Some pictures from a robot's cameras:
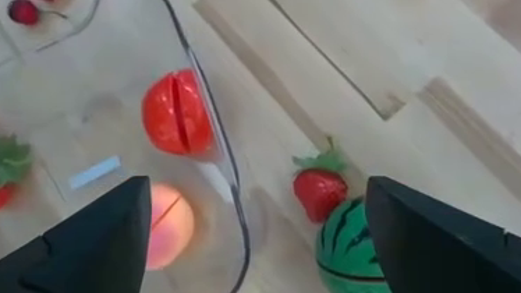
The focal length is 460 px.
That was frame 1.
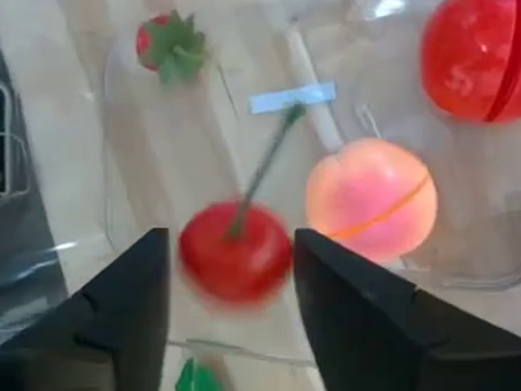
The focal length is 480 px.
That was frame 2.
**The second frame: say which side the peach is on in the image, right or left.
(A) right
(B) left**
A

